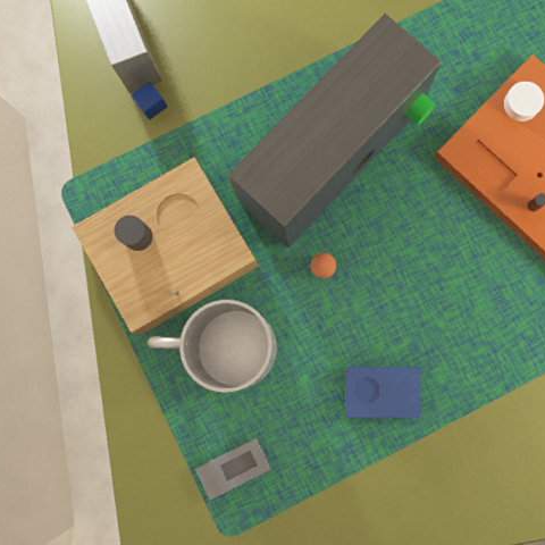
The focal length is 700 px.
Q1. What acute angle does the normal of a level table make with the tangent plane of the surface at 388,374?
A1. 90°

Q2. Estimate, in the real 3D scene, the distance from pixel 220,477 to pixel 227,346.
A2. 125 mm

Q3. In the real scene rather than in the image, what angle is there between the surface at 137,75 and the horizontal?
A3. 90°

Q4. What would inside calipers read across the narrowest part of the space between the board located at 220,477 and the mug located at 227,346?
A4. 50 mm

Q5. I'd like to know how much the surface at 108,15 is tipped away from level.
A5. 0°

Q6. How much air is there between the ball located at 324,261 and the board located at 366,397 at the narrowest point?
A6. 90 mm

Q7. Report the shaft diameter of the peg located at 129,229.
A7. 28 mm

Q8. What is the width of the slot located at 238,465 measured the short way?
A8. 16 mm

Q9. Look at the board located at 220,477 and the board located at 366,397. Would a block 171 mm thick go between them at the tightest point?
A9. No

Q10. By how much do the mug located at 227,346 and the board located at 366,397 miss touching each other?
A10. 70 mm

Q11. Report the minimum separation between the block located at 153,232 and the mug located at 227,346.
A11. 16 mm

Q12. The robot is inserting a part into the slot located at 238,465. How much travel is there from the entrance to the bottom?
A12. 6 mm

